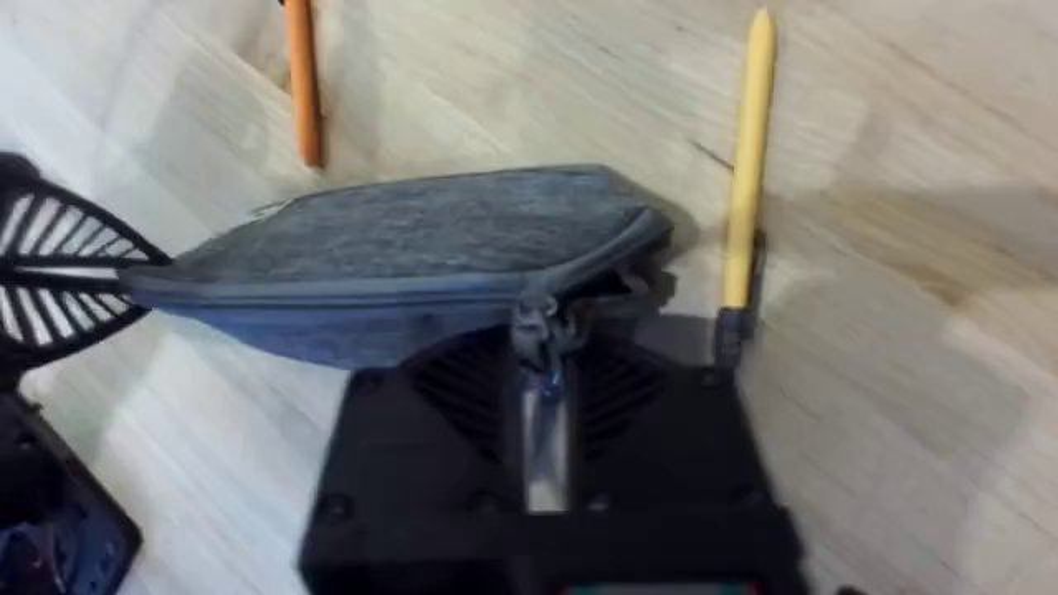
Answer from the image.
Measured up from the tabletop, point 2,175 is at 12.6cm.
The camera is 25.6cm above the tabletop.
